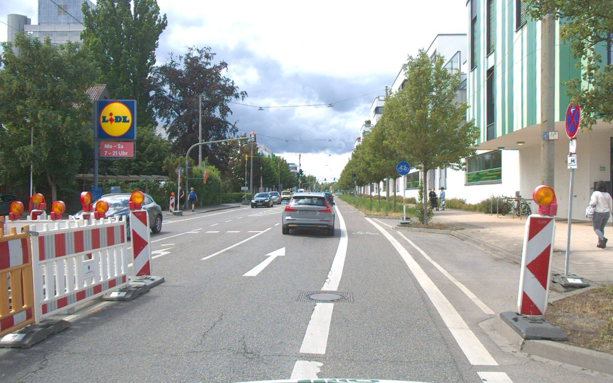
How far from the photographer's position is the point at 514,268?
34.0 ft

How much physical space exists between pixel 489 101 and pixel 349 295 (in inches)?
793

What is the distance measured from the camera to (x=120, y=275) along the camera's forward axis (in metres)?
7.27

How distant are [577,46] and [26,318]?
258 inches

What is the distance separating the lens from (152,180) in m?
39.9

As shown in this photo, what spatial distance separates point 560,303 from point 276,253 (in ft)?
23.2

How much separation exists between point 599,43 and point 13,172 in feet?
110

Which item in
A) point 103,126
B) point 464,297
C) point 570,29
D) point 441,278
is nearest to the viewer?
point 570,29

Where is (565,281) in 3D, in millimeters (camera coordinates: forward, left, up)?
(8145, -4017, -1405)

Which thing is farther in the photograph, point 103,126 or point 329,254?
point 103,126

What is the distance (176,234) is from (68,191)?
20656mm

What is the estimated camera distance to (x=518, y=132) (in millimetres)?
22384

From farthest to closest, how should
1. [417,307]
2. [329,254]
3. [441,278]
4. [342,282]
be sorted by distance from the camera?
[329,254], [441,278], [342,282], [417,307]

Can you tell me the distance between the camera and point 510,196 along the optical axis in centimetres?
2679

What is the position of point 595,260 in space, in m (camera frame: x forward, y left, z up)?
(10.35, -5.70, -1.38)

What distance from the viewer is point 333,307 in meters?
6.61

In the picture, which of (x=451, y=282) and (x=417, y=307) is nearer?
(x=417, y=307)

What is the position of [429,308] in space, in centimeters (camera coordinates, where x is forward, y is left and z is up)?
(672, -153, -149)

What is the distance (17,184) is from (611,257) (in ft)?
105

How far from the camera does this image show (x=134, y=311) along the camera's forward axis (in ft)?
20.8

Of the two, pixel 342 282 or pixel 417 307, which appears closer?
pixel 417 307

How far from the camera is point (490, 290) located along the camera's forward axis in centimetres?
790

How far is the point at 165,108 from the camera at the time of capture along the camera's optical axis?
65.6 meters
